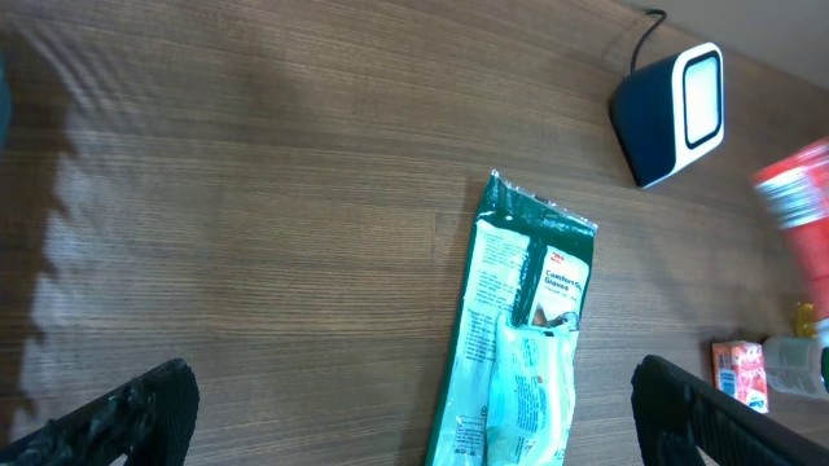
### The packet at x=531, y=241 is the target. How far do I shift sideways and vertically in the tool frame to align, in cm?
right: 10.1 cm; down: 9.7 cm

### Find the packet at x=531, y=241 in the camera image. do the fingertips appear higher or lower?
lower

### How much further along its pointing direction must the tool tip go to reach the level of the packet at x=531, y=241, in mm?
approx. 260 mm

